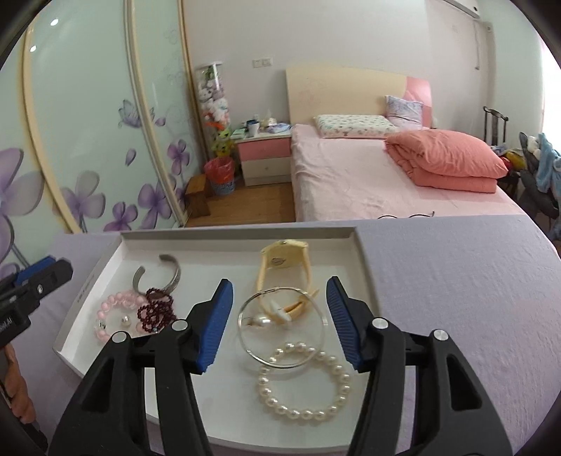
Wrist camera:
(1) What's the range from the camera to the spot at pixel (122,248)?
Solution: Roughly 0.26 m from the viewpoint.
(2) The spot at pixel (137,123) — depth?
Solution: Depth: 0.99 m.
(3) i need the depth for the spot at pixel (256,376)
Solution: 0.14 m, roughly.
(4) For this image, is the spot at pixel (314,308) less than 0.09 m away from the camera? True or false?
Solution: false
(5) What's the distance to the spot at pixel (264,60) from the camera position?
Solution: Estimated at 1.52 m.
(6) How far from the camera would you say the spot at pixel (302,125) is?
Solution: Somewhere near 1.78 m.
